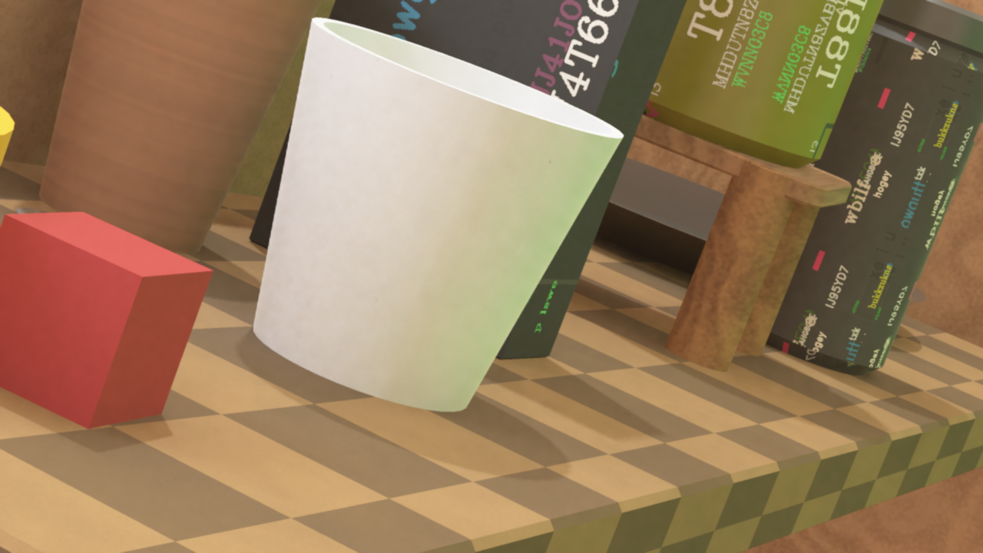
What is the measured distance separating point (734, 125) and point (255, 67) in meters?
0.22

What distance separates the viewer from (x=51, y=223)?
1.689ft

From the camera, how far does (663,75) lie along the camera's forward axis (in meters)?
0.85

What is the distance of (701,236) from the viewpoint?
1.19m

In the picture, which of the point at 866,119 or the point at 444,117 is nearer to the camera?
the point at 444,117

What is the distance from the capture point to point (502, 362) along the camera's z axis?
28.71 inches

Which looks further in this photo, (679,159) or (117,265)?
(679,159)

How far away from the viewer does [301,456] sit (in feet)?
1.78

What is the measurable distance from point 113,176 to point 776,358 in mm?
327

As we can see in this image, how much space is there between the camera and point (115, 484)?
0.47m

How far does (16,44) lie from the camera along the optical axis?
2.406 ft

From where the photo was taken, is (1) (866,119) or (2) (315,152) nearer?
(2) (315,152)

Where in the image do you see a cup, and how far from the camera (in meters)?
[416,214], 0.609 meters

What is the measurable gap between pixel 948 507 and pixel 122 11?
2.219 feet

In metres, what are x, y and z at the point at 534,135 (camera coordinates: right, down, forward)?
(0.011, -0.035, 0.606)

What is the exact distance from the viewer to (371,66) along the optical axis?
0.61 m

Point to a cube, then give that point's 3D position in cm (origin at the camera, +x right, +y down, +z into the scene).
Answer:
(92, 316), at (-8.1, 0.8, 50.1)

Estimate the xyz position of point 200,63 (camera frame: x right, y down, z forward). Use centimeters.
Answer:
(-8.1, -5.9, 68.6)

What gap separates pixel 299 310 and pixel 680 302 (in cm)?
37.8
